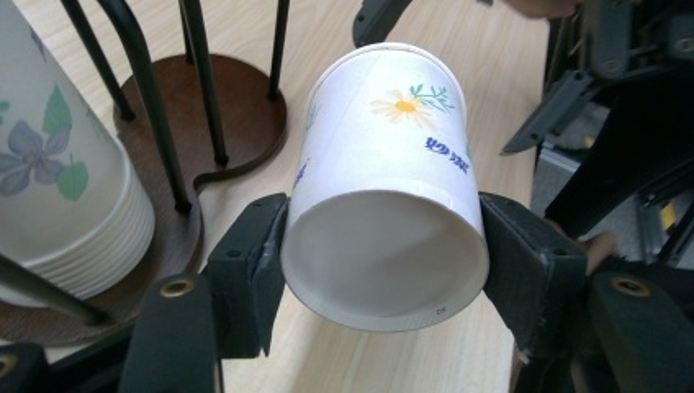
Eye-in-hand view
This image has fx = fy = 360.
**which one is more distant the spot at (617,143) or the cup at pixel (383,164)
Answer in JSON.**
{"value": "spot at (617,143)"}

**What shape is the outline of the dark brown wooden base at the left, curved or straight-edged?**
The dark brown wooden base has a curved outline.

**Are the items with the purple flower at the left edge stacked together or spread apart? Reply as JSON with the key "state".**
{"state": "stacked"}

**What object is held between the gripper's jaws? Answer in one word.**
Cup

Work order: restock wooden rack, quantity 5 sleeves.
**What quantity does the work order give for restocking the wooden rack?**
The work order gives a quantity of 5 sleeves.

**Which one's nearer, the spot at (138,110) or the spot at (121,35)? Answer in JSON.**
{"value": "spot at (121,35)"}

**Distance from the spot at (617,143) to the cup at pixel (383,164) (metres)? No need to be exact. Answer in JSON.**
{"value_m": 0.40}

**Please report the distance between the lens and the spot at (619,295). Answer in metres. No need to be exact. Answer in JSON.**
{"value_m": 0.06}

